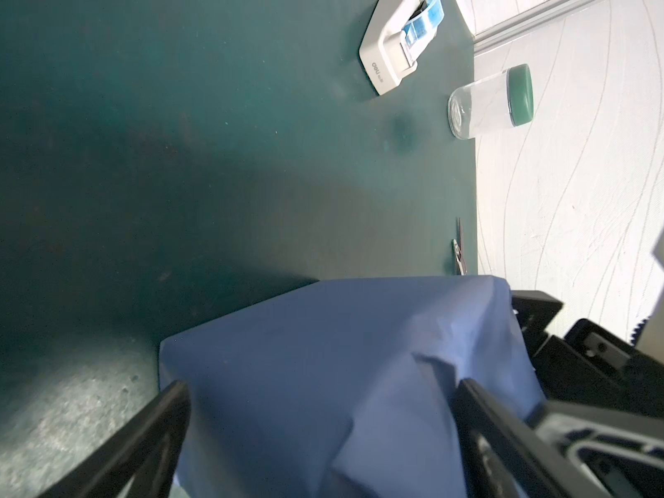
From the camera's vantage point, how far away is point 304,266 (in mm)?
220

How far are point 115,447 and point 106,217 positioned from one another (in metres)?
0.098

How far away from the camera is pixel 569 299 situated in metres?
0.553

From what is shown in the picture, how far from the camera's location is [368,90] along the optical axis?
0.974 feet

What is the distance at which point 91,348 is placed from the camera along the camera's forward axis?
0.120 m

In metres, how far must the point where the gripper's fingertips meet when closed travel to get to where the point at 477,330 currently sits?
0.071

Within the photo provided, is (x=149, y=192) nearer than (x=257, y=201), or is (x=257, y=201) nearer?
(x=149, y=192)

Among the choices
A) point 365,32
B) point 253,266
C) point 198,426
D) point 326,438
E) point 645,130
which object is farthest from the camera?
point 645,130

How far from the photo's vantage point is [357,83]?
280 mm

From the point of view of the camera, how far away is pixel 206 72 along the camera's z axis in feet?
0.527

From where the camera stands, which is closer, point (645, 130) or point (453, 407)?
point (453, 407)

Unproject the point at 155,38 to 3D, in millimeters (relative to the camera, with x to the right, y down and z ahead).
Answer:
(-93, -104, 139)

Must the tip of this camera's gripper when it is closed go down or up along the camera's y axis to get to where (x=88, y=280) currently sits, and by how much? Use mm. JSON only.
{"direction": "up", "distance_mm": 35}

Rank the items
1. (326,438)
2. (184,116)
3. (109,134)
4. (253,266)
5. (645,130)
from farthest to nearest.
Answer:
(645,130) > (253,266) > (184,116) > (109,134) > (326,438)

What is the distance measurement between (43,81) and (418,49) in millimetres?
316

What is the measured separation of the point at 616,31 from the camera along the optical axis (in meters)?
0.529

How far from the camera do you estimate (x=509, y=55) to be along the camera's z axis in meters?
0.632

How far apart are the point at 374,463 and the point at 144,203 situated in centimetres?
14.2

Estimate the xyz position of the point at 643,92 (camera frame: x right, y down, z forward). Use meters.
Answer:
(0.544, -0.256, 0.503)

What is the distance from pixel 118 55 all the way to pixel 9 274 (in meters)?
0.102

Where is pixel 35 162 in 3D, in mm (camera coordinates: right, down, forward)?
(-120, -33, 106)

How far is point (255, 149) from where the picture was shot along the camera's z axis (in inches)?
7.33

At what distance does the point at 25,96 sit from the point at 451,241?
1.637 ft

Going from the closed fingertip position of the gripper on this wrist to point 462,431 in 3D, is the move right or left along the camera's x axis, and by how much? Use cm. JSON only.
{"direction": "right", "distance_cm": 4.7}

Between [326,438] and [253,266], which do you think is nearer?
[326,438]

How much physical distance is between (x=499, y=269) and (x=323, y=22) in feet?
1.891

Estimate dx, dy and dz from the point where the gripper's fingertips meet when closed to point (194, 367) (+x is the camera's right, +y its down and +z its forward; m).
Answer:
(-0.048, -0.005, 0.011)
